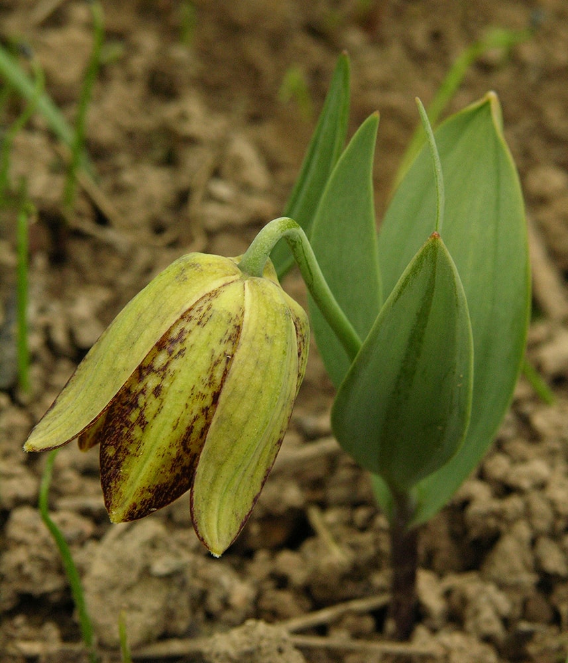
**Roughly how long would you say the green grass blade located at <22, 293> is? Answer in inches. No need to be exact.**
1 inch.

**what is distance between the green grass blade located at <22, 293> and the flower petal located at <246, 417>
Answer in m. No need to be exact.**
0.05 metres.

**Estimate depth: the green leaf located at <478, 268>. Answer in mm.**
133 millimetres.

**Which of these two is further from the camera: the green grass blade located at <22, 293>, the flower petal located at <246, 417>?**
The green grass blade.

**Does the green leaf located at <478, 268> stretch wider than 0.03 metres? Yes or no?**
No.

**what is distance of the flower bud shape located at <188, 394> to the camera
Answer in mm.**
111 millimetres.

